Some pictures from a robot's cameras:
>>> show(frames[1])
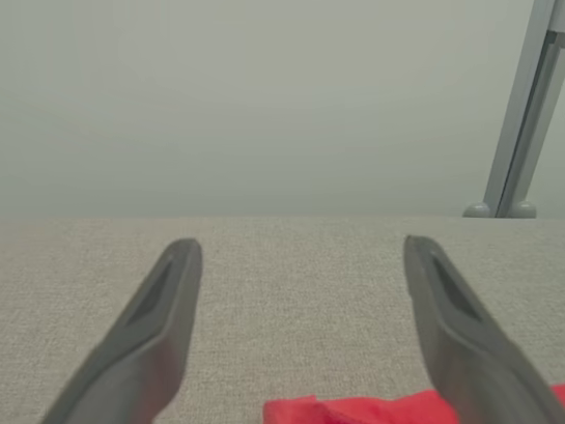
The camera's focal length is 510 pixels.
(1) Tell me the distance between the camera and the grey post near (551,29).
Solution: around 63.6 cm
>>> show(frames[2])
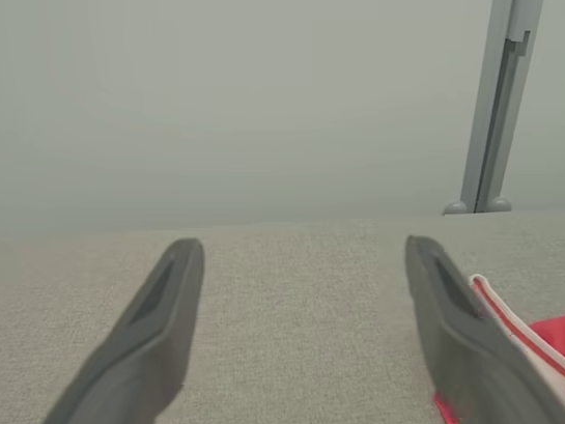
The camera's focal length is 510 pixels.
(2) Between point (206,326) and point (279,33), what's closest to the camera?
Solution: point (206,326)
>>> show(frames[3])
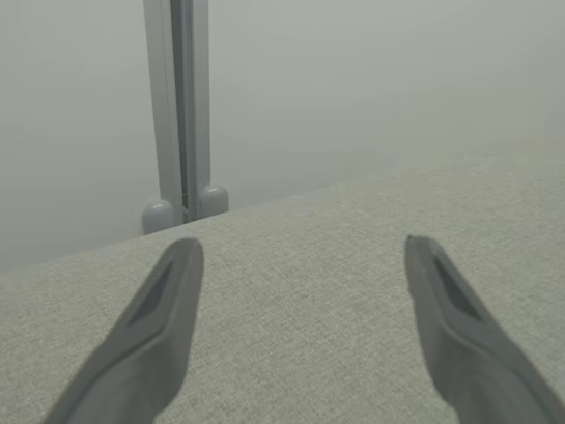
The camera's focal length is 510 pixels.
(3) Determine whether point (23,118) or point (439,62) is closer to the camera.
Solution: point (23,118)
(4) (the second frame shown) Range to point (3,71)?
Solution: around 66.9 cm
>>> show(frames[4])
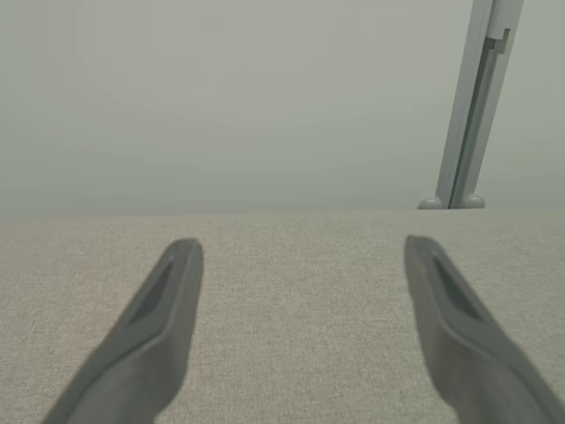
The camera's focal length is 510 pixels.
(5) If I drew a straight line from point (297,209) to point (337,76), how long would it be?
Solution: around 21.4 cm
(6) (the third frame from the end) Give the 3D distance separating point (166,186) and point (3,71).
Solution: around 25.4 cm
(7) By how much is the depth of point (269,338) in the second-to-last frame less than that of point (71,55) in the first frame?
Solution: 39.0 cm
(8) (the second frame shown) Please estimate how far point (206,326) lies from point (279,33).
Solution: around 45.4 cm
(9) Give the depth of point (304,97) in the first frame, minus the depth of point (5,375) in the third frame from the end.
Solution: 33.8 cm
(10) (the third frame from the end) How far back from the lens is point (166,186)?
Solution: around 75.8 cm
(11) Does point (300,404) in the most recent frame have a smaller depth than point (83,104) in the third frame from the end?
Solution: yes
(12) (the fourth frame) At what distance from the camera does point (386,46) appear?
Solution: around 68.9 cm
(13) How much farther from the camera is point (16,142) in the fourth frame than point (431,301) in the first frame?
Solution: 61.6 cm
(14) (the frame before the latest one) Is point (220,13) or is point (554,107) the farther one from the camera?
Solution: point (554,107)
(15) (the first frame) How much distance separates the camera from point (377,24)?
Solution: around 61.6 cm
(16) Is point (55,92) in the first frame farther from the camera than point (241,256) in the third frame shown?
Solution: yes
